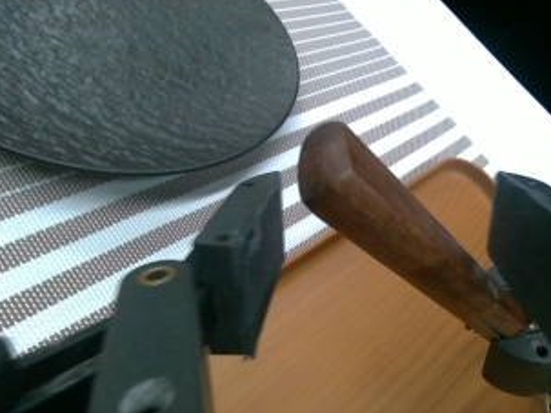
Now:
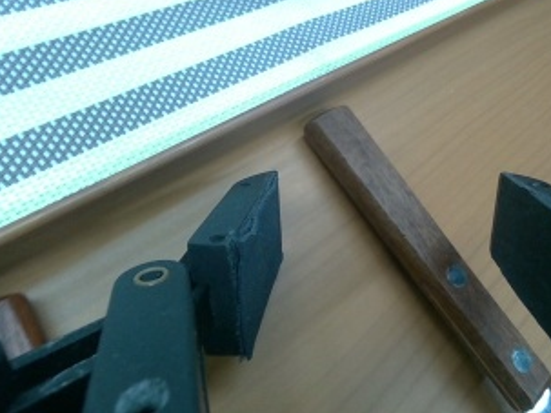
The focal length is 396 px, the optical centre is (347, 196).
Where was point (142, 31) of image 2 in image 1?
[48, 292]
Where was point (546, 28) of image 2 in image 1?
hidden
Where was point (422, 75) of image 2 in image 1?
[279, 296]
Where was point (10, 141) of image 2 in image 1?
out of view
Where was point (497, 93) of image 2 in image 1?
[346, 300]
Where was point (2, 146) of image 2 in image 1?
out of view
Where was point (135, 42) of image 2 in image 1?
[41, 304]
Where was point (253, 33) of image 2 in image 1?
hidden
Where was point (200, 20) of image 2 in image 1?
[98, 274]
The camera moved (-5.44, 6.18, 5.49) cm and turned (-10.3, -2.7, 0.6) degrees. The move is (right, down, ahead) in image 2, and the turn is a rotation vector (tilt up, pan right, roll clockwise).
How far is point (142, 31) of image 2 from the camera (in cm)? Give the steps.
Match in image 1: (48, 292)
Lens distortion: small
Corrected for the turn = (48, 292) rotated by (10.3, 2.7, -0.6) degrees = (84, 220)
Parallax in y = 220 − 31 = 189 px
Pixels from centre = 220 − 196 = 24 px
Depth = (focal length × move down − pixels from centre × move ahead) ÷ parallax = (396 × 6.18 − 24 × 5.49) ÷ 189 = (2447.28 − 131.76) ÷ 189 = 2315.52 ÷ 189 = 12.3 cm
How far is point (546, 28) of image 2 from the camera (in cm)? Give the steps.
Match in image 1: hidden, so can't triangulate
Estimated depth ≈ 20.8 cm
